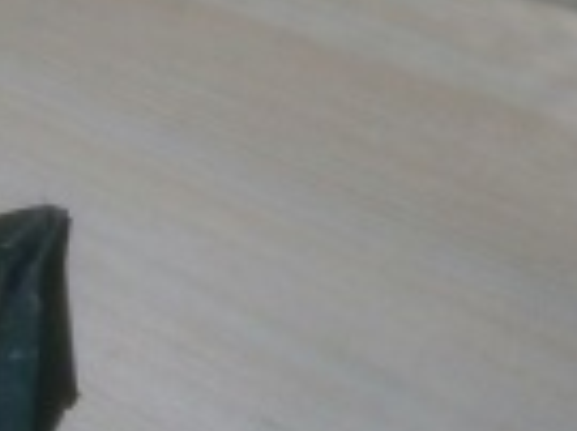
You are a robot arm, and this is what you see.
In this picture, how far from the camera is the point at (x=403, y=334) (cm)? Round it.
18 cm
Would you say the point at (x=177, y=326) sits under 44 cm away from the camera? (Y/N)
Y
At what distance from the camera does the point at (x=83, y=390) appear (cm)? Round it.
18 cm
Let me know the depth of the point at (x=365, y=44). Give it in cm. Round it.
23 cm
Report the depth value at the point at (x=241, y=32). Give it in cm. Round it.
24 cm
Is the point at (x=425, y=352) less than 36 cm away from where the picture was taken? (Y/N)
Y
